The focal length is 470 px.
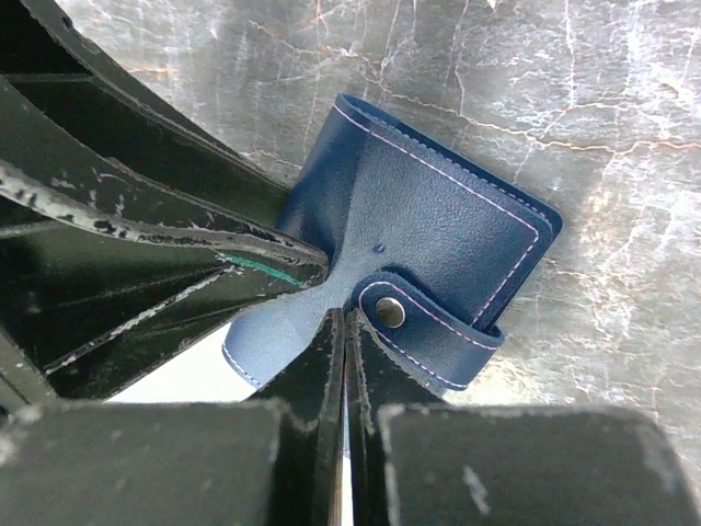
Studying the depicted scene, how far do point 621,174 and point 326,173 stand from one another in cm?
8.4

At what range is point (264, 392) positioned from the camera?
0.272 feet

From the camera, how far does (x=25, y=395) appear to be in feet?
0.33

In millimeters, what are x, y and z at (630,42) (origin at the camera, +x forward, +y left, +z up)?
(123, -73, 58)

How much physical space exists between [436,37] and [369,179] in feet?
0.15

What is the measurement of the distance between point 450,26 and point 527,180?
5.0 centimetres

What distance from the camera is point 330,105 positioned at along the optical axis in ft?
0.51

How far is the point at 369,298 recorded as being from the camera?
0.466 ft

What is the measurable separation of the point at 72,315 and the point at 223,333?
9.2 cm

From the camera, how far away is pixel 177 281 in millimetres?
117

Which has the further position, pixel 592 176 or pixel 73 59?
pixel 592 176

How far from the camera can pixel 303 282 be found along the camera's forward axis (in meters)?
0.14

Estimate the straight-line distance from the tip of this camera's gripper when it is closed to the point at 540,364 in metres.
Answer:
0.06

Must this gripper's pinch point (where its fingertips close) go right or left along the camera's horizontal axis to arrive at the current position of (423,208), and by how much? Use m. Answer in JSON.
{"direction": "right", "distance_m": 0.022}

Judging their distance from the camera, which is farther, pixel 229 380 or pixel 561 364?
pixel 229 380

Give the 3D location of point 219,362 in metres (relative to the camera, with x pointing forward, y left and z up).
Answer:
(0.200, 0.055, -0.042)

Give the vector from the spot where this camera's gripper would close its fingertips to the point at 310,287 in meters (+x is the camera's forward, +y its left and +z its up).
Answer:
(0.000, 0.011, 0.009)

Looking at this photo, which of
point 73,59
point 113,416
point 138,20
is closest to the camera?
point 113,416

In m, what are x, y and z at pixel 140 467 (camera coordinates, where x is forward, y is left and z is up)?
(0.032, 0.014, -0.014)

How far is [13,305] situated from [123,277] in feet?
0.08

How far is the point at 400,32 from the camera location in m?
0.14

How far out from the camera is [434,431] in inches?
1.31

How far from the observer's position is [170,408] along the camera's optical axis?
0.04m

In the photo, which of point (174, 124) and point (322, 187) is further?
point (322, 187)

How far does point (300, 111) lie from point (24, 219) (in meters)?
0.10

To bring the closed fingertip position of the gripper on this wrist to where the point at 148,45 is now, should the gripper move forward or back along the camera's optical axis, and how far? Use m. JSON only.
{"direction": "forward", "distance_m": 0.024}

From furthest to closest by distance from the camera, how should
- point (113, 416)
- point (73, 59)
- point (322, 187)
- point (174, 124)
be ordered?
1. point (322, 187)
2. point (174, 124)
3. point (73, 59)
4. point (113, 416)
